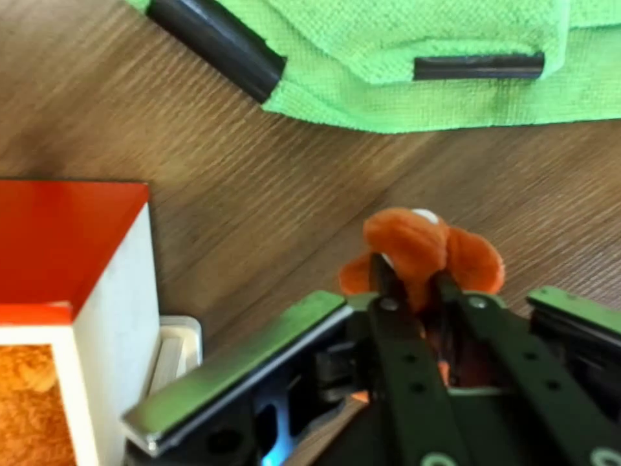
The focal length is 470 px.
1. The drawer at column 28, row 249 is how far from the camera? Use metres.
Seen from the camera, the drawer at column 28, row 249 lies at a depth of 0.143 meters.
2. The point at column 614, row 267 is how far from the camera? Use metres.
Seen from the camera, the point at column 614, row 267 lies at a depth of 0.237 meters.
3. The point at column 193, row 184 is how far from the camera? Use metres.
Seen from the camera, the point at column 193, row 184 lies at a depth of 0.202 meters.
4. The point at column 86, row 168 is how far from the camera? Use metres.
Seen from the camera, the point at column 86, row 168 lies at a depth of 0.196 meters.
